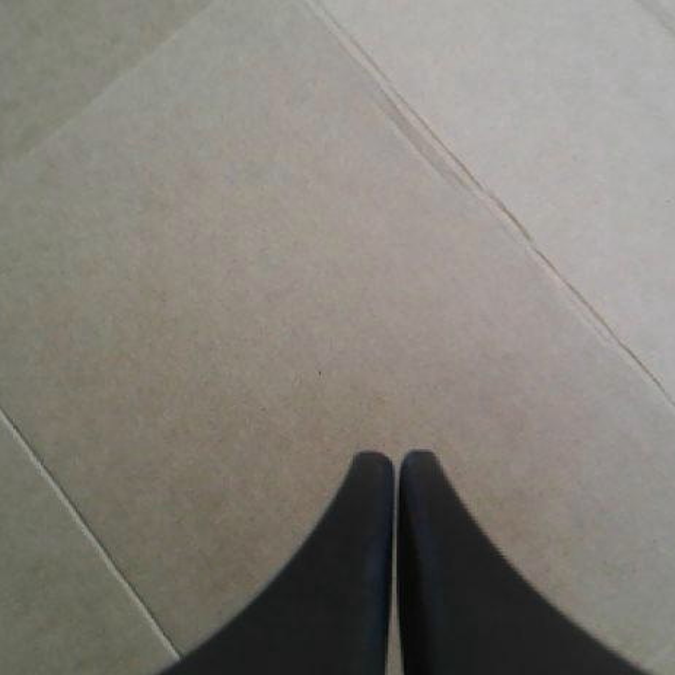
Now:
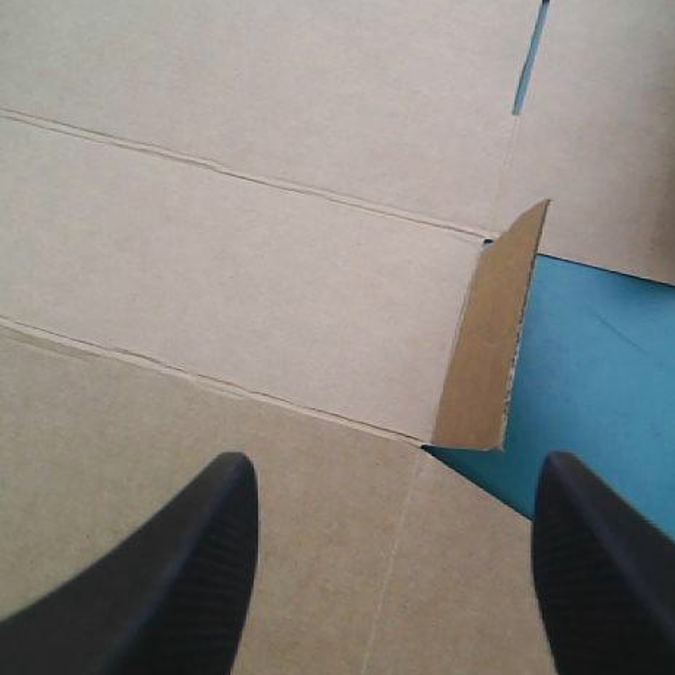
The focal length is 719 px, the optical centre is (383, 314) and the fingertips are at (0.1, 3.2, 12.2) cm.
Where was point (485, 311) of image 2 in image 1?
out of view
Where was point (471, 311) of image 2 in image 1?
out of view
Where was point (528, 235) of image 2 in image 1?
out of view
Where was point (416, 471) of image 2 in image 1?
out of view
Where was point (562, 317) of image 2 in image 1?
out of view
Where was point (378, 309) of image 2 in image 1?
out of view
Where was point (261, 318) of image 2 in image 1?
out of view
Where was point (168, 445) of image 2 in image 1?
[482, 336]
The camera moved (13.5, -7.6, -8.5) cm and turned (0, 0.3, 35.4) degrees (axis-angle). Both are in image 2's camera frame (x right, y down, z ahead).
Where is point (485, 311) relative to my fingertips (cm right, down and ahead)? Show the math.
Match in image 1: out of view, so can't triangulate
Depth: about 29.4 cm
Right of the camera = (x - centre x) * depth / focal length = (485 - 383) * 29.4 / 719 = 4.2 cm
Down from the camera = (y - centre y) * depth / focal length = (311 - 314) * 29.4 / 719 = -0.1 cm
From the fingertips = (right, down, depth) - fingertips = (4.2, -0.1, 29.4) - (0.1, 3.2, 12.2) = (4.1, -3.3, 17.2) cm
Between the fingers? no
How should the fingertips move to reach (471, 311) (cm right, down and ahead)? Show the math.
Match in image 1: out of view, so can't triangulate
Depth: about 31.8 cm
Right of the camera = (x - centre x) * depth / focal length = (471 - 383) * 31.8 / 719 = 3.9 cm
Down from the camera = (y - centre y) * depth / focal length = (311 - 314) * 31.8 / 719 = -0.1 cm
From the fingertips = (right, down, depth) - fingertips = (3.9, -0.1, 31.8) - (0.1, 3.2, 12.2) = (3.8, -3.3, 19.6) cm
Between the fingers? no
